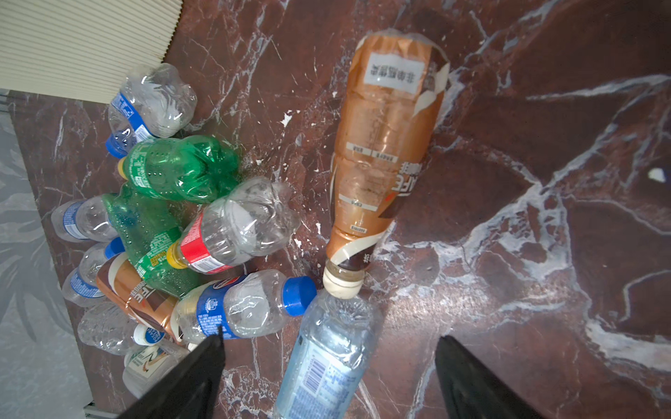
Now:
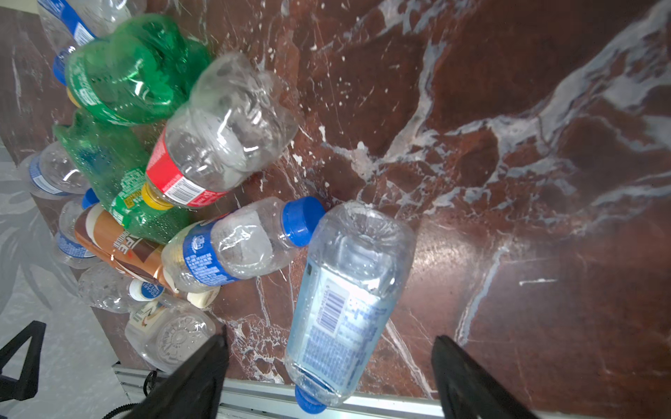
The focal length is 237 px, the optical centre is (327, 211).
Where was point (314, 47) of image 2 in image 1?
[316, 170]
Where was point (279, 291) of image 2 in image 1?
[271, 347]
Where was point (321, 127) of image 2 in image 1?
[317, 223]
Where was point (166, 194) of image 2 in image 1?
[192, 264]
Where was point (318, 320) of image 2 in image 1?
[304, 381]
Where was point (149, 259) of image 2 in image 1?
[159, 309]
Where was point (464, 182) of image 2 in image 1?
[417, 281]
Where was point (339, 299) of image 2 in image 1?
[321, 367]
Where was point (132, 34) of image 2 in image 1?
[190, 152]
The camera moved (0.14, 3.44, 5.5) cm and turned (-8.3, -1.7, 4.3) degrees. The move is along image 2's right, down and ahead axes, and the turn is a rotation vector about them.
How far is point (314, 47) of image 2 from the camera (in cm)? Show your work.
Same point in image 1: (316, 170)
Lens distortion: small, but non-square pixels can throw off triangulation
Depth by eye ≈ 15.3 cm
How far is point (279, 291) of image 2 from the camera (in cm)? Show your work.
Same point in image 1: (271, 347)
Lens distortion: small, but non-square pixels can throw off triangulation
Depth by eye ≈ 23.1 cm
